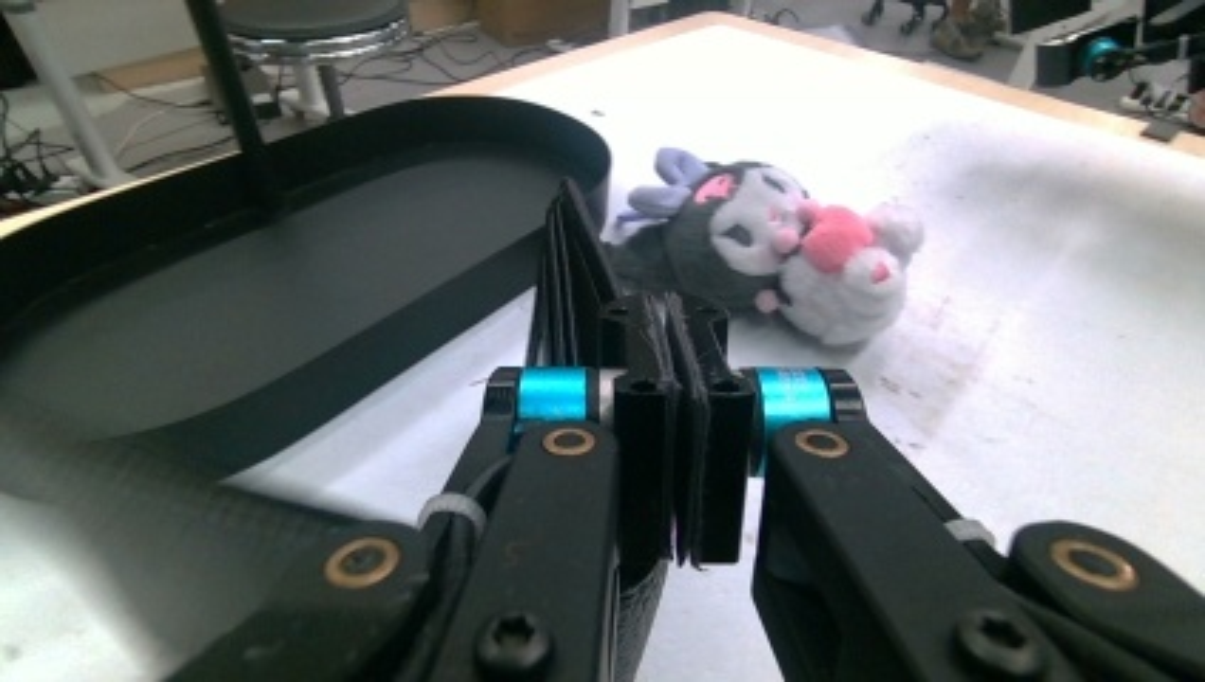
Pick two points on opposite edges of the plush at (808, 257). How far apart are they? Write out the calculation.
Actual size ~ 11.5 cm
Edges: (633, 205), (905, 286)
Apparent size = sqrt((905 - 633)**2 + (286 - 205)**2) = 284 px
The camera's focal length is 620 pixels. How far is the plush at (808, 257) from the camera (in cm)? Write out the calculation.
Depth = focal length * actual size / apparent size = 620 * 11.5 / 284 = 25.1 cm
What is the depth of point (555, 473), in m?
0.067
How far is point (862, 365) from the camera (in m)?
0.256
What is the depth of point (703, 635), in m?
0.172
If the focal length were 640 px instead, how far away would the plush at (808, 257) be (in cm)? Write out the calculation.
Depth = focal length * actual size / apparent size = 640 * 11.5 / 284 = 25.9 cm
